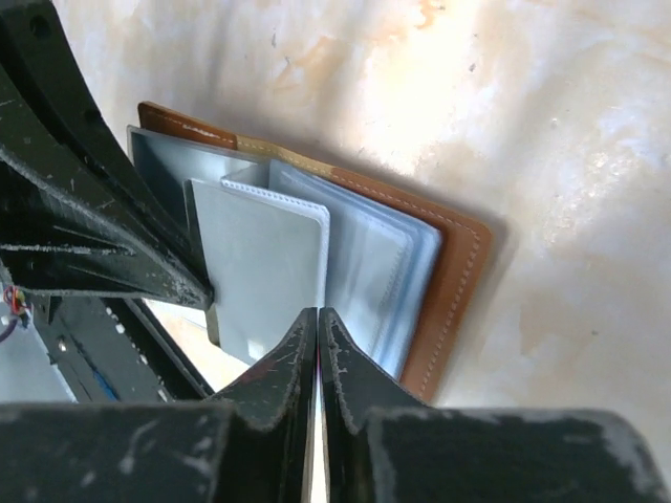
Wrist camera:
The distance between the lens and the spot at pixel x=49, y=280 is 0.182m.
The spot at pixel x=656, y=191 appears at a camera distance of 0.109m.
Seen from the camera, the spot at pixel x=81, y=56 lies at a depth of 0.296m.
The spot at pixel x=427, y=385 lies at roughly 0.154m from the camera.
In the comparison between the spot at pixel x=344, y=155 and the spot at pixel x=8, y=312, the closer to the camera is the spot at pixel x=344, y=155.
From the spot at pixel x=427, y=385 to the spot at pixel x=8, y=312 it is 0.500m.
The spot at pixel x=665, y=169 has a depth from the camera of 0.107m.
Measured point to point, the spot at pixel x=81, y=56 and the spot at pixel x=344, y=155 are 0.234m apart.
